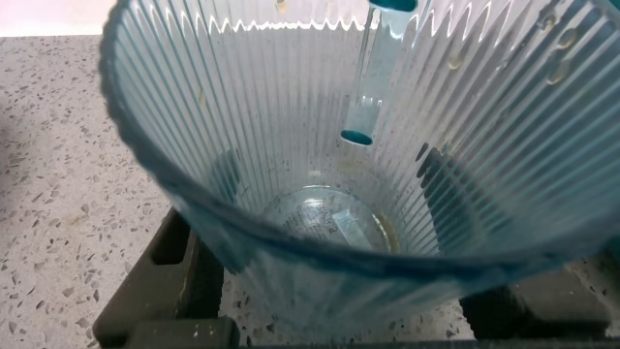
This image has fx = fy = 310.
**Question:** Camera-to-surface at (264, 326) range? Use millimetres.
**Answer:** 122

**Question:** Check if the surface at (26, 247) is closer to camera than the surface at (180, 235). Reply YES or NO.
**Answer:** NO

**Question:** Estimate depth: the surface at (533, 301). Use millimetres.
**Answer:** 64

